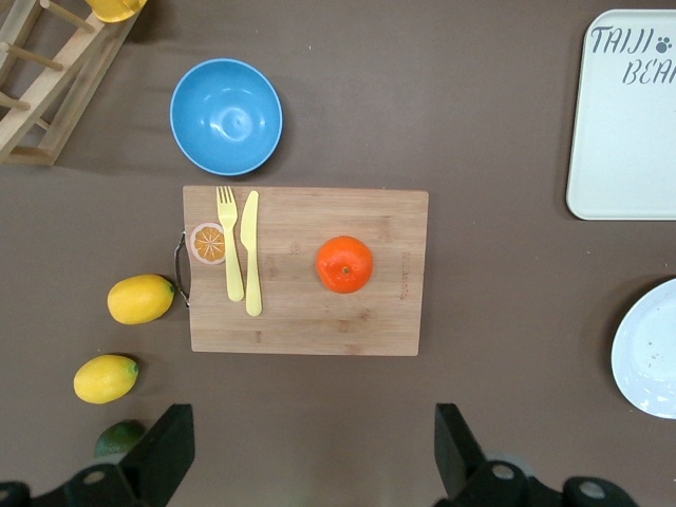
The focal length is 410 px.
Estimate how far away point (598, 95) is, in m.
0.54
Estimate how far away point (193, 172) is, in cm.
55.5
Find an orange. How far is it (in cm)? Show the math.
Location: (343, 263)
Edges: (344, 236), (344, 293)
Span in the image = 293 - 236 = 57 px
Actual span ≈ 7.4 cm
Distance = focal length × actual span / span in the image = 410 × 7.4 / 57 = 53.2 cm
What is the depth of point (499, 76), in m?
0.54
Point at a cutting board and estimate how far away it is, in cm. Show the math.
Location: (306, 319)
Edges: (190, 268), (422, 273)
Span in the image = √((422 - 190)² + (273 - 268)²) = 232 px
Actual span ≈ 32.3 cm
Distance = focal length × actual span / span in the image = 410 × 32.3 / 232 = 57.1 cm
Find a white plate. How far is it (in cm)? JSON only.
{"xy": [644, 345], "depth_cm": 60.9}
